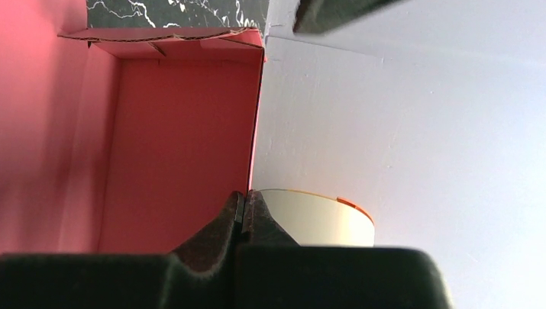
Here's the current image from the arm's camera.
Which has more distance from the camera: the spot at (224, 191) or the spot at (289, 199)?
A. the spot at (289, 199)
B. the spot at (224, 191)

A.

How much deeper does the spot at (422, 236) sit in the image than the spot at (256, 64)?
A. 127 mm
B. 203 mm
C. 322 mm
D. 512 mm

D.

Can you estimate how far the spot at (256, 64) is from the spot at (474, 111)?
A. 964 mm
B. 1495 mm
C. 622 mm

C.

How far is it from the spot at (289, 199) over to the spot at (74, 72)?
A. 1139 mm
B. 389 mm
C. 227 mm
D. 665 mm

B.

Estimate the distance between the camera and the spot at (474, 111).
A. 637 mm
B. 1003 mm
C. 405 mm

A.

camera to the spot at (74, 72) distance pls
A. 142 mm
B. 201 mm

A.

